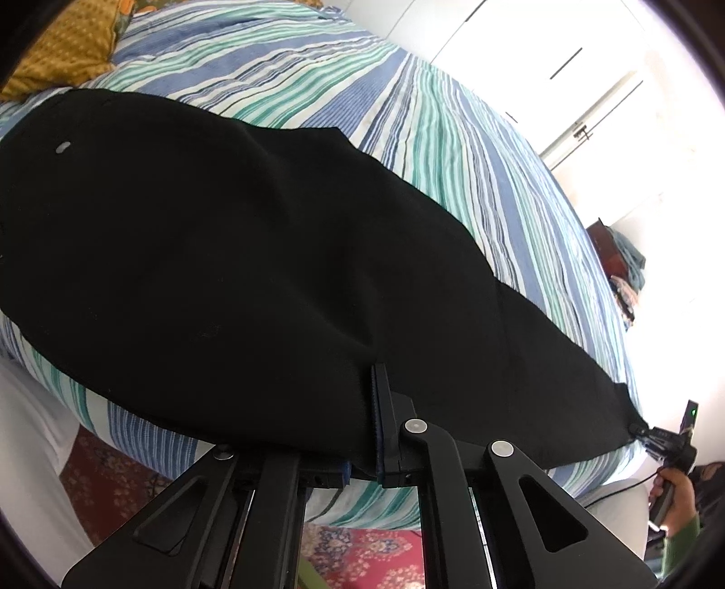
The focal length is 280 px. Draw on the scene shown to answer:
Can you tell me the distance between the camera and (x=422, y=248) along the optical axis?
213 millimetres

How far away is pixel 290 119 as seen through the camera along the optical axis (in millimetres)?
240

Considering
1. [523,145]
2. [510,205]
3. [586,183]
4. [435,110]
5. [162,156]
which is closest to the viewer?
[162,156]

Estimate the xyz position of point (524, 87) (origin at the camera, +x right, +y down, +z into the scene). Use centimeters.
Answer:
(128.0, -164.2, 140.2)

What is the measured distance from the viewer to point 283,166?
0.188 meters

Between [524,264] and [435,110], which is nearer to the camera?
[524,264]

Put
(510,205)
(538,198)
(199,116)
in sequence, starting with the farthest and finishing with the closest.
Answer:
(538,198)
(510,205)
(199,116)

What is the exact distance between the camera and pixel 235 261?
136 mm

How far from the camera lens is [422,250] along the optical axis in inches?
8.34

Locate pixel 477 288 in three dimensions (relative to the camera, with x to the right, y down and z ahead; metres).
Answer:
(0.103, -0.009, 0.230)

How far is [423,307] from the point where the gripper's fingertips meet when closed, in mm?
78

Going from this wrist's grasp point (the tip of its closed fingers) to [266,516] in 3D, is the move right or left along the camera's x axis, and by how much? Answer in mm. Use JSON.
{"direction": "left", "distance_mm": 19}

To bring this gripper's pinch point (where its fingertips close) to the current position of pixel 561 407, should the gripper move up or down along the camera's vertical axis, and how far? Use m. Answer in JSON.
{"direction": "down", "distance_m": 0.075}

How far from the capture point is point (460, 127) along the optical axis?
0.509 meters

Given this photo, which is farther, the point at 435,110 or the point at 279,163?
the point at 435,110

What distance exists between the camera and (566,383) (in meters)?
0.235

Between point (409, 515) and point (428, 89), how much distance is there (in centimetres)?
94.9

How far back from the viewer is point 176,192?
13.3 centimetres

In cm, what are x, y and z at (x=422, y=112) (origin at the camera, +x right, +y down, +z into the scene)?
(12.1, -36.0, 44.1)

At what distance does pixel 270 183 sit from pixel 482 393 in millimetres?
207

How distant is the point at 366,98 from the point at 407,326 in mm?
385

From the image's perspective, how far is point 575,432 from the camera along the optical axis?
8.06 inches

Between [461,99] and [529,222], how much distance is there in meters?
0.707

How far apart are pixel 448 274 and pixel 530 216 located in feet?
1.264

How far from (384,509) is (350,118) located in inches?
15.41

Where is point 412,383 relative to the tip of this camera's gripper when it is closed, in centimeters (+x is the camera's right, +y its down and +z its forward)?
(3.1, 1.5, 2.6)

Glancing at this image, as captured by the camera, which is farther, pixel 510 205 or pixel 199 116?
pixel 510 205
